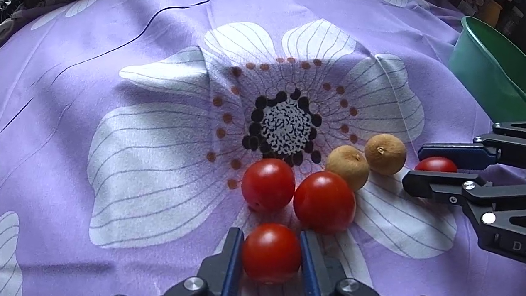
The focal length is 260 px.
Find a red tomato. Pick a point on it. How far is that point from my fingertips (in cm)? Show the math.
Where the fingertips would meet: pixel (274, 239), depth ≈ 13.1 cm
Red tomato: pixel (323, 203), depth ≈ 11.4 cm
Forward = object depth − fingertip depth = 11.4 − 13.1 = -1.7 cm
Right of the fingertips ≈ 2.2 cm
Down from the fingertips ≈ -2.1 cm
Total distance = √(forward² + right² + down²) = √((-1.7)² + 2.2² + (-2.1)²) = 3.5 cm
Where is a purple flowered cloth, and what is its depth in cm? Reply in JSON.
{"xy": [104, 142], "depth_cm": 10.9}
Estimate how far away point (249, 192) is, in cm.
12.2
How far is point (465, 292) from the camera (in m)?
0.115
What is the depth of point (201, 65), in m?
0.144
